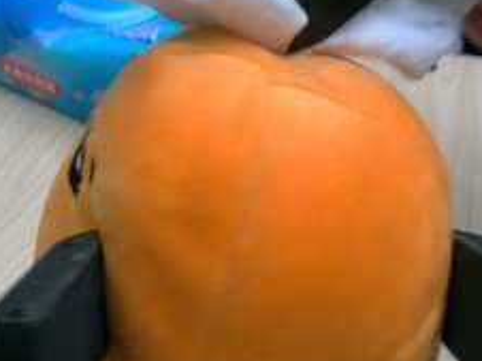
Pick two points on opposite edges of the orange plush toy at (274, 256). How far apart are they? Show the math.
True span ≈ 6.2 cm
Opposite edges: (105, 256), (448, 256)
Span in pixels = 448 - 105 = 343 px
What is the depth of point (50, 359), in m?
0.061
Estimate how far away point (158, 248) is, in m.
0.074
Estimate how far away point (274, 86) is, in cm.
7.8
